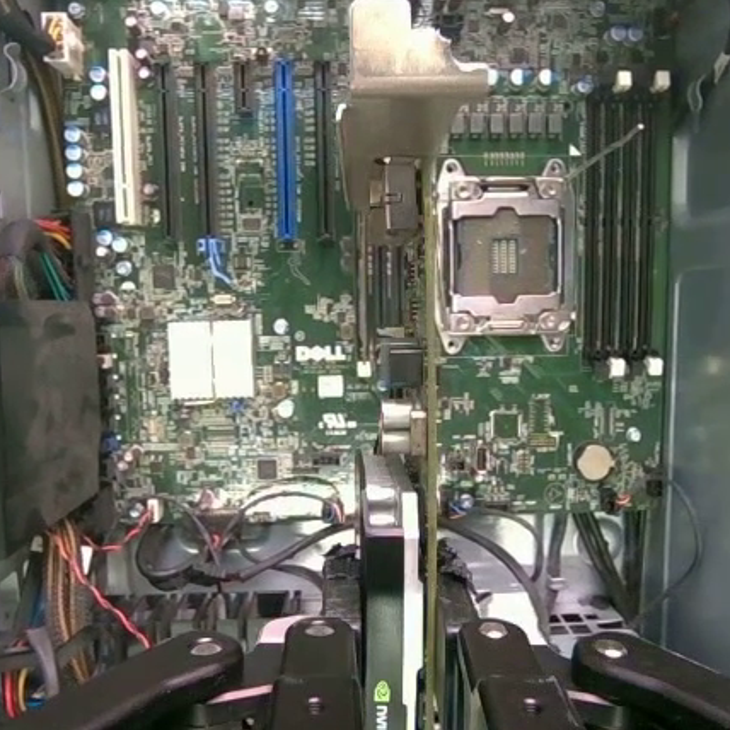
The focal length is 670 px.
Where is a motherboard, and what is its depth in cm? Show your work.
Pixel: (263, 357)
Endpoints: (95, 235), (666, 233)
Span in pixels = sqrt((666 - 95)^2 + (235 - 233)^2) = 571 px
Actual span ≈ 30.4 cm
Distance from the camera = focal length * actual span / span in pixels = 670 * 30.4 / 571 = 35.7 cm
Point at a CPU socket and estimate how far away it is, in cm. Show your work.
Pixel: (505, 232)
Endpoints: (506, 178), (506, 335)
Span in pixels = 335 - 178 = 157 px
Actual span ≈ 8.3 cm
Distance from the camera = focal length * actual span / span in pixels = 670 * 8.3 / 157 = 35.4 cm
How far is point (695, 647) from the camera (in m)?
0.349
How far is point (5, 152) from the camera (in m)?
0.304
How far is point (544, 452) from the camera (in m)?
0.375
